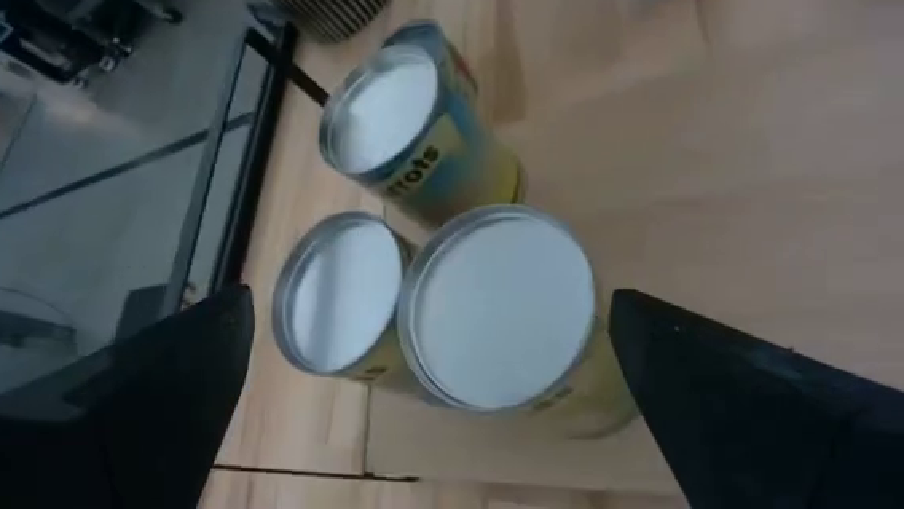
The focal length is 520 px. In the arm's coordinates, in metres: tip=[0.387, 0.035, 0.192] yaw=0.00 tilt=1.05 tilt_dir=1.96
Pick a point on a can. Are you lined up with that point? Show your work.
Can: at (506, 340)
Going straight down, the gripper lands at: (540, 382)
Offset right in the image ≈ -0.010 m
Offset up in the image ≈ 0.015 m
Image right, in the arm's axes = (cos(yaw), sin(yaw)) = (cos(0.00), sin(0.00)) = (1.000, 0.000)
Image up, in the arm's axes = (-sin(yaw), cos(yaw)) = (0.000, 1.000)
Move = offset right · image right + offset up · image up = -0.010 · (1.000, 0.000) + 0.015 · (0.000, 1.000) = (-0.010, 0.015) m
Goal = tip + move = (0.387, 0.035) + (-0.010, 0.015) = (0.377, 0.050) m
Length of the move = √((-0.010)² + 0.015²) = 0.018 m
Lined up (within 0.02 m)? 0.018 < 0.02, so yes
